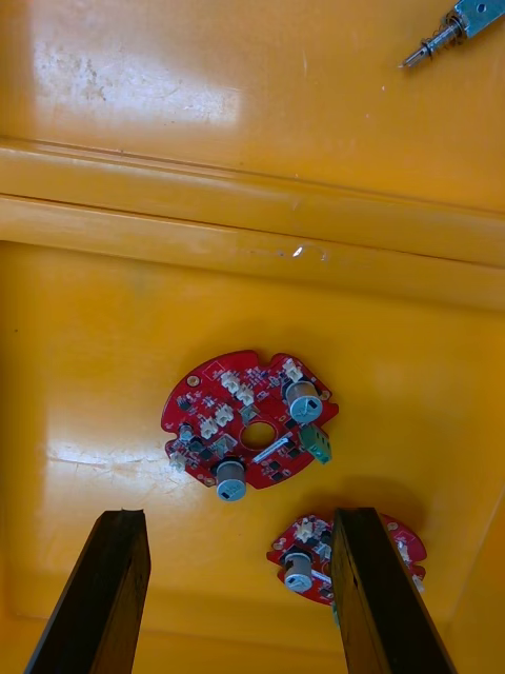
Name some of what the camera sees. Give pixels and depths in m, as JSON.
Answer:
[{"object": "yellow bin", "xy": [105, 348], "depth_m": 0.219}]

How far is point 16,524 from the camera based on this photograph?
25.9 cm

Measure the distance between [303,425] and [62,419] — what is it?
136 millimetres

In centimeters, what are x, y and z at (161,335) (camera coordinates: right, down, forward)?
(-4.2, 0.4, 21.6)

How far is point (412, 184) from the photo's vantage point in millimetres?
192

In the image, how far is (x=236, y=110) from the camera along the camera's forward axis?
18.4 cm

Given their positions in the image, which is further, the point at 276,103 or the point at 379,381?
the point at 379,381

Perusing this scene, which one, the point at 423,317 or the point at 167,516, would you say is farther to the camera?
the point at 167,516

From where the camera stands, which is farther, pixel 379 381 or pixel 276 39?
pixel 379 381

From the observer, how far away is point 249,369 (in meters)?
0.208

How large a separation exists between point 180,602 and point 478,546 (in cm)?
19.8

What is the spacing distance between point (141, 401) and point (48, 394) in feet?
0.171

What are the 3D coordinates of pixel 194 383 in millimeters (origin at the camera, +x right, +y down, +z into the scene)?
(-24, 29, 209)

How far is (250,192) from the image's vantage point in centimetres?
13.4

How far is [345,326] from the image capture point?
0.213 metres

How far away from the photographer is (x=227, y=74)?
180mm

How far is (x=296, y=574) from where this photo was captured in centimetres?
23.6

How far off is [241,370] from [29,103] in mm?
158
